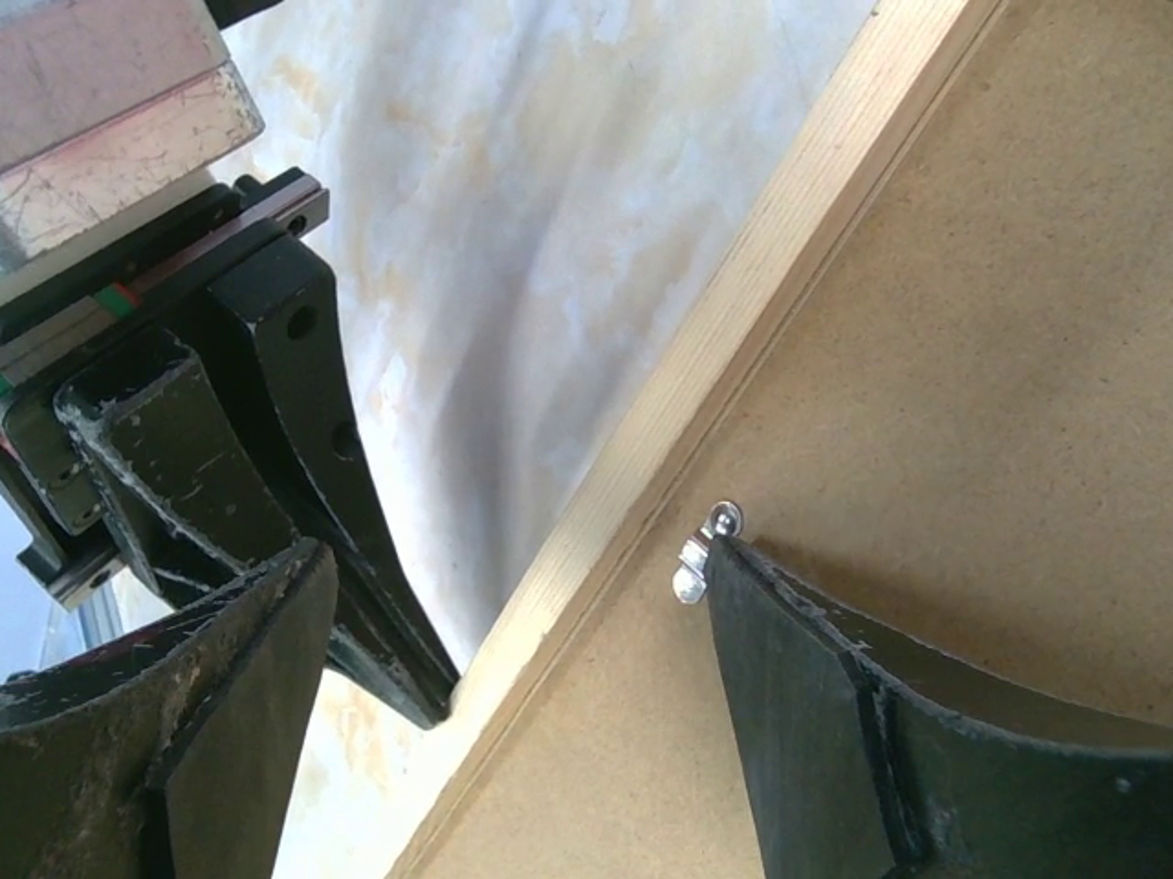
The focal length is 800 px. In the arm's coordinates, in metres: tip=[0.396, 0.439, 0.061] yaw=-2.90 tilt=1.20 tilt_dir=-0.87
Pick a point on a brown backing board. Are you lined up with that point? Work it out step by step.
Brown backing board: pixel (1014, 440)
Going straight down, the gripper lands at: (624, 553)
Offset right in the image ≈ 0.074 m
Offset up in the image ≈ 0.018 m
Image right, in the arm's axes = (cos(yaw), sin(yaw)) = (cos(-2.90), sin(-2.90)) = (-0.971, -0.239)
Image up, in the arm's axes = (-sin(yaw), cos(yaw)) = (0.239, -0.971)
Move = offset right × image right + offset up × image up = 0.074 × (-0.971, -0.239) + 0.018 × (0.239, -0.971) = (-0.068, -0.035) m
Goal = tip + move = (0.396, 0.439) + (-0.068, -0.035) = (0.328, 0.404) m
Length of the move = √((-0.068)² + (-0.035)²) = 0.076 m
Lined up (within 0.02 m)? 0.076 ≥ 0.02, so no
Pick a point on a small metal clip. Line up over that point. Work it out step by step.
Small metal clip: pixel (723, 522)
Going straight down, the gripper lands at: (624, 553)
Offset right in the image ≈ 0.022 m
Offset up in the image ≈ 0.006 m
Image right, in the arm's axes = (cos(yaw), sin(yaw)) = (cos(-2.90), sin(-2.90)) = (-0.971, -0.239)
Image up, in the arm's axes = (-sin(yaw), cos(yaw)) = (0.239, -0.971)
Move = offset right × image right + offset up × image up = 0.022 × (-0.971, -0.239) + 0.006 × (0.239, -0.971) = (-0.020, -0.011) m
Goal = tip + move = (0.396, 0.439) + (-0.020, -0.011) = (0.376, 0.428) m
Length of the move = √((-0.020)² + (-0.011)²) = 0.023 m
Already lined up (within 0.02 m)? 0.023 ≥ 0.02, so no
